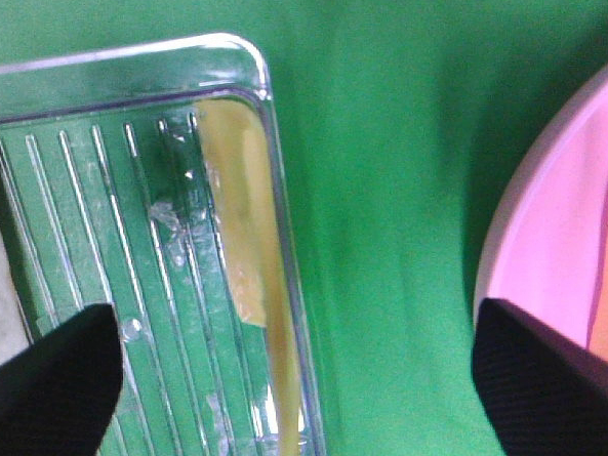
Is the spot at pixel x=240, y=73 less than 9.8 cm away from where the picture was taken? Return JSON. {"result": false}
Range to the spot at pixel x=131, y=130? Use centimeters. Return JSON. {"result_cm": 16.6}
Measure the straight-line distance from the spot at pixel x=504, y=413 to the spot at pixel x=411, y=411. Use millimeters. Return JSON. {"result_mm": 121}
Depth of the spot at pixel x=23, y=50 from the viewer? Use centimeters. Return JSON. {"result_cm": 15.8}
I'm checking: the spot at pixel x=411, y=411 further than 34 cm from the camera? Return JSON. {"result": false}
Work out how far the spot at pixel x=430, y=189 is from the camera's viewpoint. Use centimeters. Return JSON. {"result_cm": 17.8}
